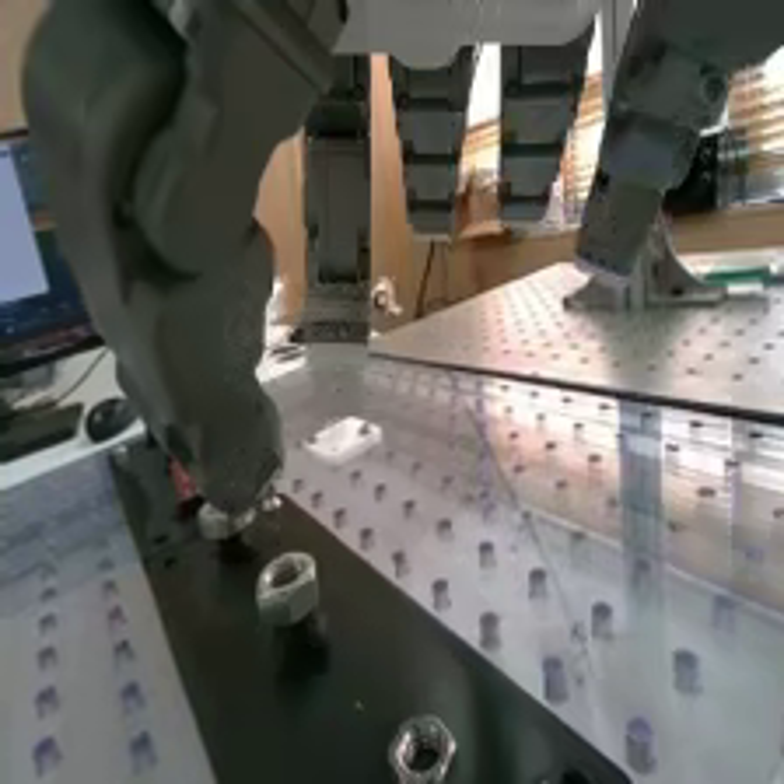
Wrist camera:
<question>Tell me the width of the larger nut at pixel [288, 593] in the real world. Measure in mm. Just the number.</question>
<answer>19</answer>
<question>If I'm looking through this camera, how far away is the larger nut at pixel [288, 593]? Measure in mm. Just the number.</question>
<answer>147</answer>
